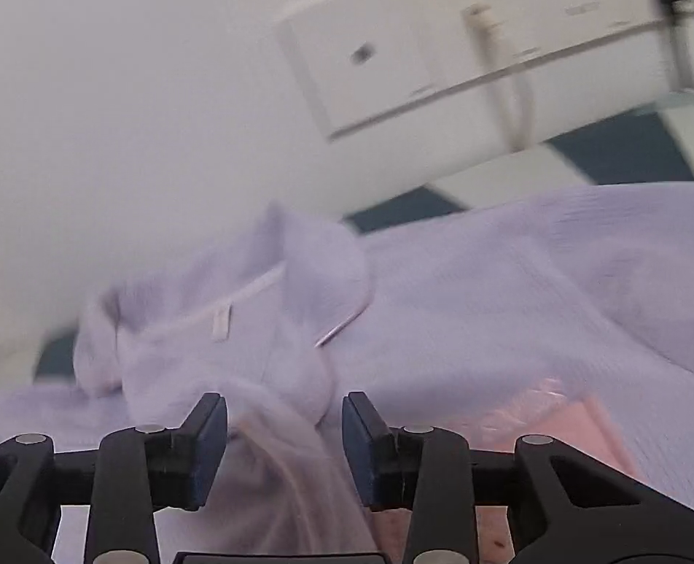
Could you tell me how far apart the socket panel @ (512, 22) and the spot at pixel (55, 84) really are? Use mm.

About 307 mm, straight-line.

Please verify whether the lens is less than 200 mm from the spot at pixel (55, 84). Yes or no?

No.

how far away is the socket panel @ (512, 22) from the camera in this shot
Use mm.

Close to 336 mm.

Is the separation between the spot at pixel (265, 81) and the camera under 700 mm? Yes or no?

Yes.

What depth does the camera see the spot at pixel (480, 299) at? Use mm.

It's about 272 mm away.

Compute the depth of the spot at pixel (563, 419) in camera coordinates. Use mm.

About 209 mm.

